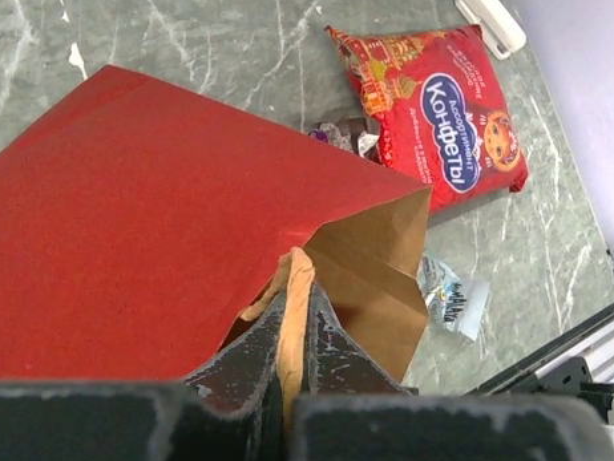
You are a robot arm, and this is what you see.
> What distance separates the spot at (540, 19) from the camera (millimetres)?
approximately 760 mm
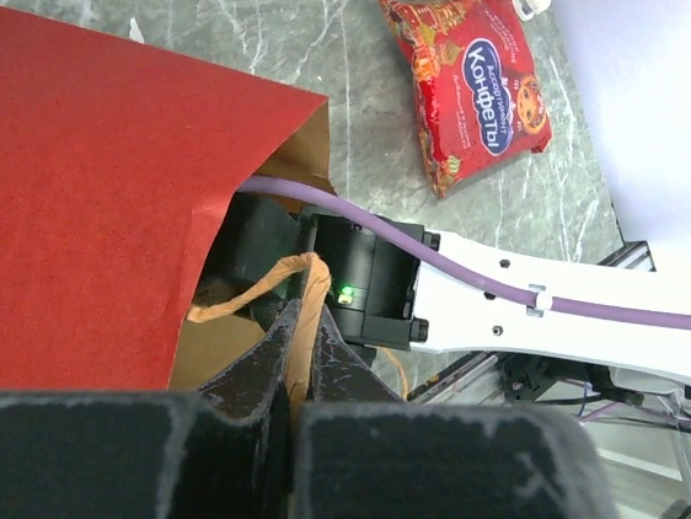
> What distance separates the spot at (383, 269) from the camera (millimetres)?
approximately 253 mm
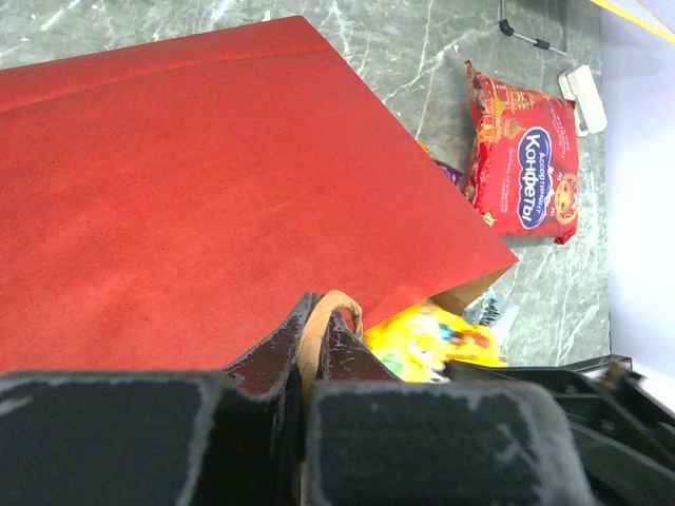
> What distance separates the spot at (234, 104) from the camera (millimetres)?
approximately 239 mm
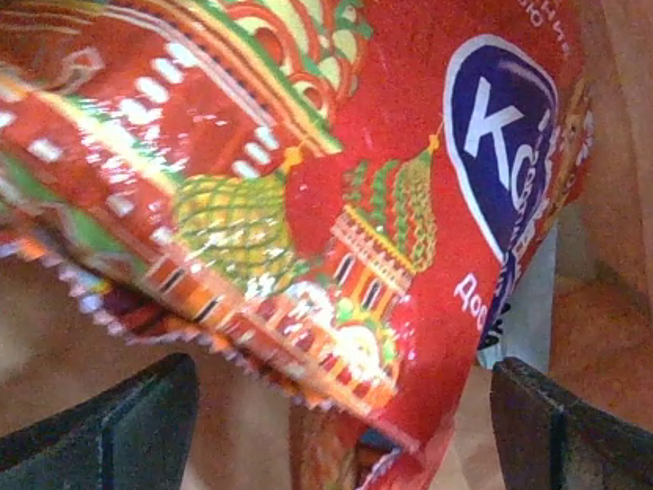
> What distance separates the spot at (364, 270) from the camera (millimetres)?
approximately 119 mm
